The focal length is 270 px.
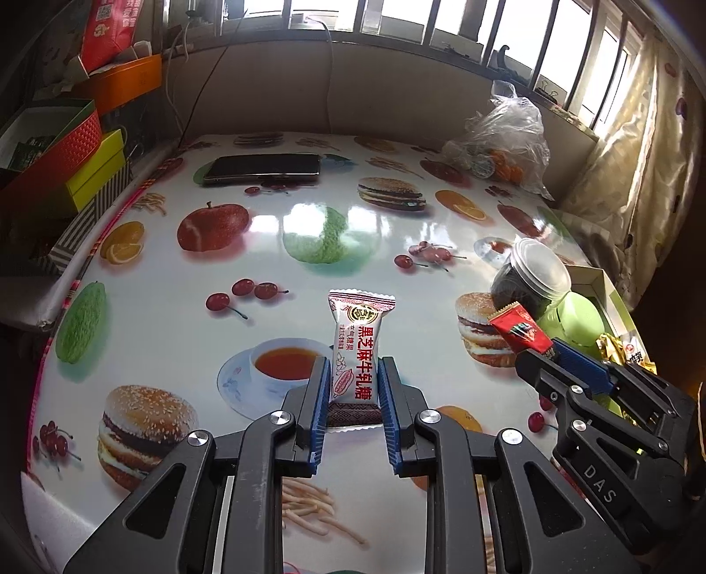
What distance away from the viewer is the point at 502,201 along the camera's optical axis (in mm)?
400

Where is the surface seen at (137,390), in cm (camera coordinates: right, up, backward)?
(-15.8, -6.9, -14.6)

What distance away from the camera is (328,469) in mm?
143

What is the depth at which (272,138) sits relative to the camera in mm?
420

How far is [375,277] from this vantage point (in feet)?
0.799

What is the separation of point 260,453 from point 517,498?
68 mm

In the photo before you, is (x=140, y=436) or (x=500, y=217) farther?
(x=500, y=217)

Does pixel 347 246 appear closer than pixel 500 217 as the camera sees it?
Yes

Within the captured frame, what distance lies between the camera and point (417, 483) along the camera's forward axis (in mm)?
142

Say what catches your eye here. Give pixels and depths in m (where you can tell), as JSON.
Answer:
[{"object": "red packet", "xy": [519, 329], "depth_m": 0.147}, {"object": "printed tablecloth", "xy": [265, 265], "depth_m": 0.234}, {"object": "clear plastic bag", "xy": [508, 141]}, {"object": "phone", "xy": [264, 166], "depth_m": 0.330}, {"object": "white candy packet", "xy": [358, 349], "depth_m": 0.118}]

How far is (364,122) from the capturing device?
478mm

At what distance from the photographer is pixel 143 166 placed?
34.2 cm

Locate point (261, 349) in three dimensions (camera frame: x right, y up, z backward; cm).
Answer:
(-6.4, -3.8, -18.6)

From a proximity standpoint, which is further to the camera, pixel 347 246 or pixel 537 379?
pixel 347 246

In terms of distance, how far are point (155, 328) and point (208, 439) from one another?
6.39 inches

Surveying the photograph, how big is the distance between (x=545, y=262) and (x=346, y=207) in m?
0.223

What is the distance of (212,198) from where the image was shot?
0.947 ft

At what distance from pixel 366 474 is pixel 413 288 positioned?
0.160 m
